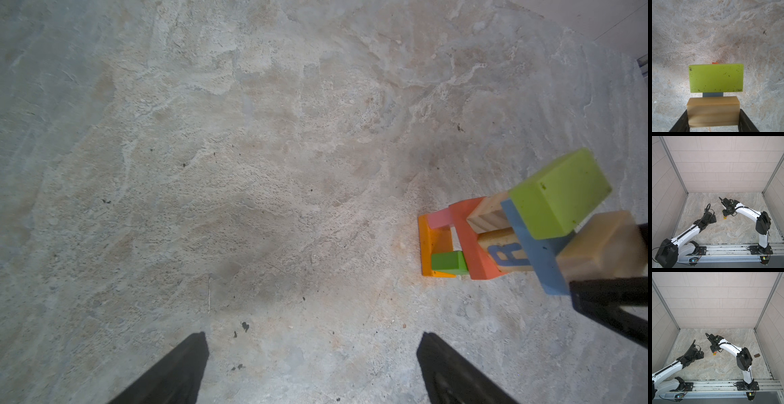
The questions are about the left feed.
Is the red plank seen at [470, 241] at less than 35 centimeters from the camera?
yes
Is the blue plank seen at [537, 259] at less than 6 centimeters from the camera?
no
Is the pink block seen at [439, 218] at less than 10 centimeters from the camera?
no
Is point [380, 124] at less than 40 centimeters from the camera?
yes
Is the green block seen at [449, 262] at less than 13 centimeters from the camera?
no
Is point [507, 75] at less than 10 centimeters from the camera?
no
